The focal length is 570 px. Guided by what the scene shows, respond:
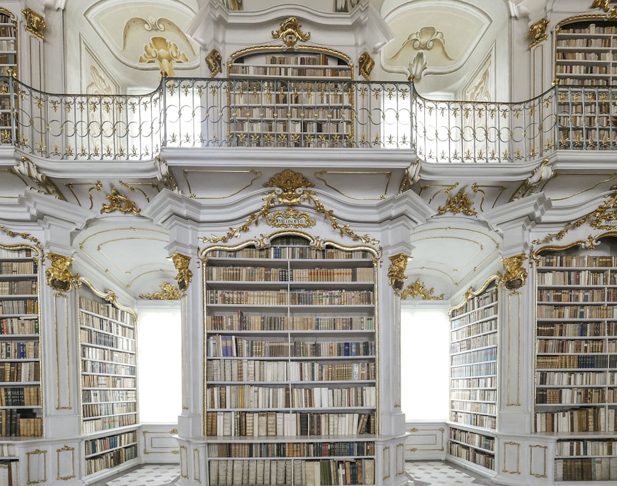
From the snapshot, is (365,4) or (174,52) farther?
(174,52)

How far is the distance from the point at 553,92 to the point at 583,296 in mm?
2341

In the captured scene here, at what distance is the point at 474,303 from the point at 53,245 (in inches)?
204

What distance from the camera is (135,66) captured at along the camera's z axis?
28.7 ft

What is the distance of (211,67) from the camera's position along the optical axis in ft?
22.6

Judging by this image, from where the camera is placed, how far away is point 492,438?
665 cm

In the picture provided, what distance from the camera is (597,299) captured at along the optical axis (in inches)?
252

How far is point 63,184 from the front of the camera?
6.14 m

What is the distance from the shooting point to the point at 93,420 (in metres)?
6.61

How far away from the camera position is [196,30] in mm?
6869

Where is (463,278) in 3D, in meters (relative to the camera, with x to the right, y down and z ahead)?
(2.16, 0.49, 7.87)

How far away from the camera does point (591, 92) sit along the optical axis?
646cm

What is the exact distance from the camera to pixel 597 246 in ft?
21.9

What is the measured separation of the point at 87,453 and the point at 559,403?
529 centimetres

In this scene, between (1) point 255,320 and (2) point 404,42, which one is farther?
(2) point 404,42

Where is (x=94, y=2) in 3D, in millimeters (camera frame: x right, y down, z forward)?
(-2745, -3084, 7284)

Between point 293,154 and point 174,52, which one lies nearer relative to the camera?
point 293,154

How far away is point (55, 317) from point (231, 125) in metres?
2.88

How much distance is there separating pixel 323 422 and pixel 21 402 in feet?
10.5

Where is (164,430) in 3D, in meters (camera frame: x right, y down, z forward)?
(-1.96, 2.55, 7.68)

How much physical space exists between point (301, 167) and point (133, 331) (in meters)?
3.85
